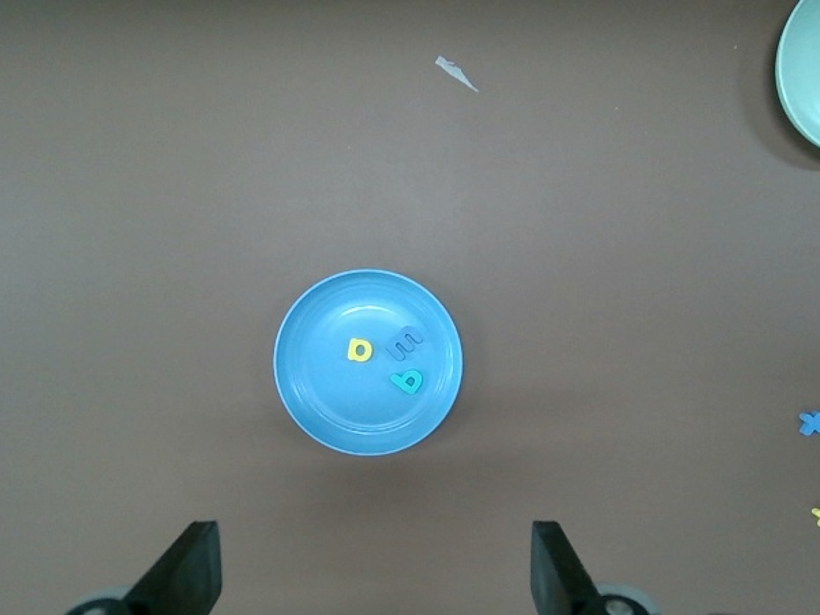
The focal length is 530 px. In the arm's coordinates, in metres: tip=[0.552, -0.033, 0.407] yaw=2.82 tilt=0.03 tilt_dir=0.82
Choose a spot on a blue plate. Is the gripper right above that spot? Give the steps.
Blue plate: at (311, 390)
Spot straight below the gripper: (406, 348)
Gap right in the image ≈ -0.103 m
Gap up in the image ≈ -0.043 m
Image right, in the arm's axes = (cos(yaw), sin(yaw)) = (cos(2.82), sin(2.82)) = (-0.949, 0.316)
Image up, in the arm's axes = (-sin(yaw), cos(yaw)) = (-0.316, -0.949)
Move = gap right × image right + gap up × image up = -0.103 × (-0.949, 0.316) + (-0.043) × (-0.316, -0.949) = (0.111, 0.008) m
New position = tip + move = (0.552, -0.033) + (0.111, 0.008) = (0.663, -0.025) m
Length of the move = √(0.111² + 0.008²) = 0.111 m
Lined up (within 0.02 m)? 0.111 ≥ 0.02, so no
